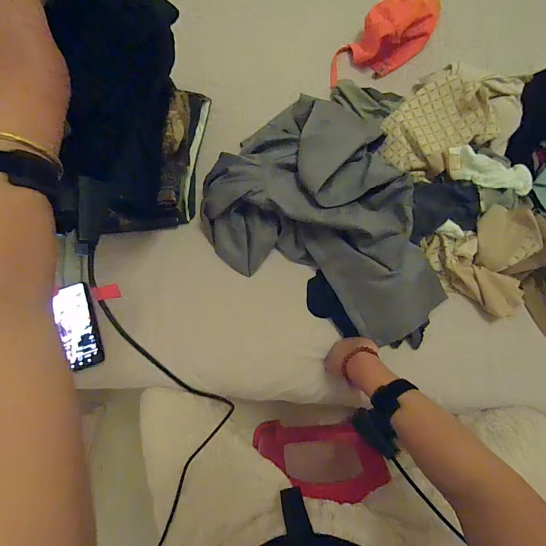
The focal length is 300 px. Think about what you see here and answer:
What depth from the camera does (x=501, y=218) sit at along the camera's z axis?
534mm

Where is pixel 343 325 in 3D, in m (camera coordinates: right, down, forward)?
(0.134, 0.097, 0.565)

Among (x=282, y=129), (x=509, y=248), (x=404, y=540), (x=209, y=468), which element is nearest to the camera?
(x=404, y=540)

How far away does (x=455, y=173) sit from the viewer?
1.853ft

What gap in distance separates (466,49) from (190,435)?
1.50 meters

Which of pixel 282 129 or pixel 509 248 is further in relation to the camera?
pixel 282 129

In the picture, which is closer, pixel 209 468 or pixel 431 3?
pixel 209 468

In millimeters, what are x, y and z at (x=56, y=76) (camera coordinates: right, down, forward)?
(-208, -190, 298)

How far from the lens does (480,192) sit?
553 mm

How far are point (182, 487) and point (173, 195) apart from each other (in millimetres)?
479

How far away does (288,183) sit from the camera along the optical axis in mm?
541

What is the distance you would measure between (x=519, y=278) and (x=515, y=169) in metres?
0.21

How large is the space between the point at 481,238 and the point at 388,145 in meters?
0.25

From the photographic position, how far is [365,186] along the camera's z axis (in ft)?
1.65

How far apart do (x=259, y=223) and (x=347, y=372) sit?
30.6cm

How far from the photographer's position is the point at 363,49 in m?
0.67

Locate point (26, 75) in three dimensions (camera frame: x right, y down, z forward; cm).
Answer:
(-22.3, -18.0, 28.2)

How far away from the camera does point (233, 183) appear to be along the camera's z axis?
1.793 ft

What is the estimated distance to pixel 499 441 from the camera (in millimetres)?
477

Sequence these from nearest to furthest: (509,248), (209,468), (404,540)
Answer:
(404,540) → (209,468) → (509,248)

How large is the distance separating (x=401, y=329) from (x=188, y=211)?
1.547 ft

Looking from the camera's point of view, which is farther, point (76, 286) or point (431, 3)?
point (431, 3)

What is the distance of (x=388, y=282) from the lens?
0.53m
